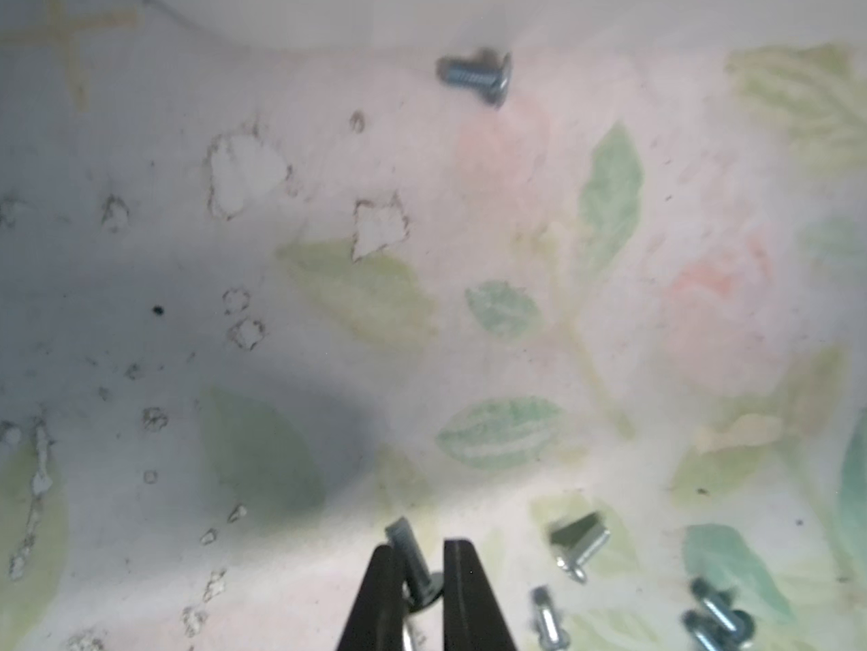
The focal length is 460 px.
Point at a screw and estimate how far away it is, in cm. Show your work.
Position in the image: (487, 76)
Edges: (445, 83), (509, 80)
Apparent size = √((509 − 445)² + (83 − 80)²) = 64 px
True size ≈ 1.6 cm
Distance from the camera = focal length × true size / apparent size = 460 × 1.6 / 64 = 11.5 cm
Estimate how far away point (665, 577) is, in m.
0.140
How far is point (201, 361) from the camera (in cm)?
11.7
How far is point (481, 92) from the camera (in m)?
0.117
